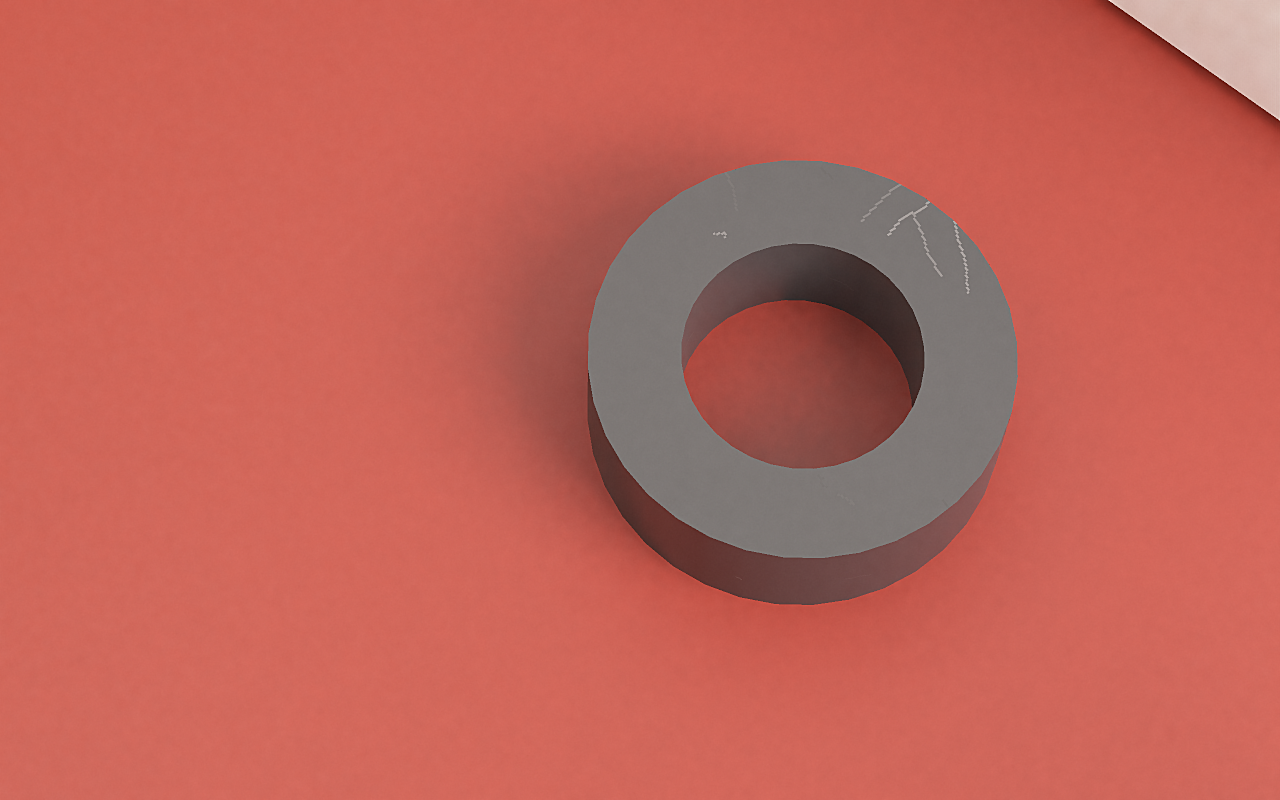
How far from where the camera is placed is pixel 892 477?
0.462m

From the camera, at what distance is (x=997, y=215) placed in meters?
0.497

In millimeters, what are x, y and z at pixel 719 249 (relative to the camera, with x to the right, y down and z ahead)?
(11, -20, 474)

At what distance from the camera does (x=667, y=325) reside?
1.541ft

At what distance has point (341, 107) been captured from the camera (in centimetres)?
50.2

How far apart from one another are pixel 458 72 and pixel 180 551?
0.263 feet

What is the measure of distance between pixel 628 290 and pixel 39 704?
9.5 centimetres

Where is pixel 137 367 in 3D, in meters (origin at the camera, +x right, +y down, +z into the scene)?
(-0.069, -0.004, 0.487)

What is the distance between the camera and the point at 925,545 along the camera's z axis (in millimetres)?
469

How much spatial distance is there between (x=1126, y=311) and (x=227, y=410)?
0.407 ft

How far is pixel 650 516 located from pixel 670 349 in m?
0.022

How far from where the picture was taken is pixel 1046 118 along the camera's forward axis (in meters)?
0.503

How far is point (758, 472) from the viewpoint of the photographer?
462 millimetres

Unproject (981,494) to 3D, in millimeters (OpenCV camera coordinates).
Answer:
(46, 13, 478)

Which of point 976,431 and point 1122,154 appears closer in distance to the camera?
point 976,431

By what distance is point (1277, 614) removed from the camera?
476 millimetres

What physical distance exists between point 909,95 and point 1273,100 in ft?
0.166

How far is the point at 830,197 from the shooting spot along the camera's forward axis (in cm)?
47.7

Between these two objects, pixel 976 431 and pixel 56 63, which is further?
pixel 56 63
